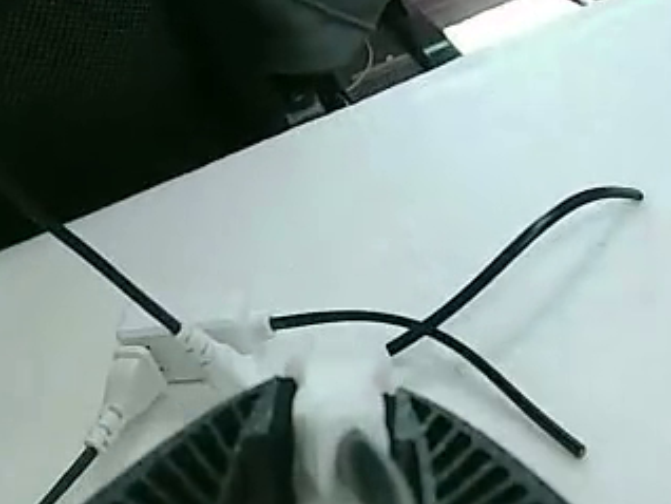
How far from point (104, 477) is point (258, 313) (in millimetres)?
81

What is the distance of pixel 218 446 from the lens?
114 millimetres

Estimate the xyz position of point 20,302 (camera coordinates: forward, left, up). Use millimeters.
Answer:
(424, 138, -22)

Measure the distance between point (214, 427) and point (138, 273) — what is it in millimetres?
305

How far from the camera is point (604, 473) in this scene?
274 millimetres

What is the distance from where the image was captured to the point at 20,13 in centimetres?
53.0

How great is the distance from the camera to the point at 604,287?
0.328 m

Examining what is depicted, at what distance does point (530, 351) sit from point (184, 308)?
0.146 m

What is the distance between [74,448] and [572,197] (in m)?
0.205

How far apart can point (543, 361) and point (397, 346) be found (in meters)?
0.050

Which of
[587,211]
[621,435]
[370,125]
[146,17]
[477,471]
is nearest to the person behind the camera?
[477,471]

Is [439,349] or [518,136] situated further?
[518,136]

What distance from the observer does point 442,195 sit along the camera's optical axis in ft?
1.288

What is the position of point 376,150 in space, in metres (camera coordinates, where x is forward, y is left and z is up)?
(0.429, -0.019, 0.046)

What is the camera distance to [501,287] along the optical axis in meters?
0.343

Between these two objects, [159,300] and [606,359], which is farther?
[159,300]

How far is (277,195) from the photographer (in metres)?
0.427

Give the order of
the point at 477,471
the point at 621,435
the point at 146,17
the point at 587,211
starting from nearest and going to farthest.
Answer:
the point at 477,471
the point at 621,435
the point at 587,211
the point at 146,17

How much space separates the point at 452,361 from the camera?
0.323 meters

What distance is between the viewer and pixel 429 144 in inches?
16.55

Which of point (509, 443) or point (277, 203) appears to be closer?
point (509, 443)

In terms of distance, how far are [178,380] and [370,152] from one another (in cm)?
14.0

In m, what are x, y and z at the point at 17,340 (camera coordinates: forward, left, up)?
(0.405, 0.133, -0.037)
